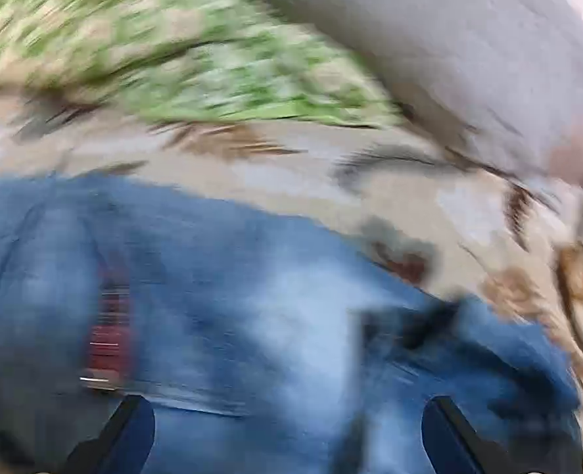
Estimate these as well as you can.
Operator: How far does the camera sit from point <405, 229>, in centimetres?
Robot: Roughly 36.8 centimetres
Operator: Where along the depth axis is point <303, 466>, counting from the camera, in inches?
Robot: Roughly 7.1 inches
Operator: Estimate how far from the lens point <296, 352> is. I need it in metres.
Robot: Roughly 0.214 metres
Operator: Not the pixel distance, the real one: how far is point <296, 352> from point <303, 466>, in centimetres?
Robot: Roughly 6.2 centimetres
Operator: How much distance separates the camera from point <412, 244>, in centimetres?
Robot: Roughly 35.5 centimetres
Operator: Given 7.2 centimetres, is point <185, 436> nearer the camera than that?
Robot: No
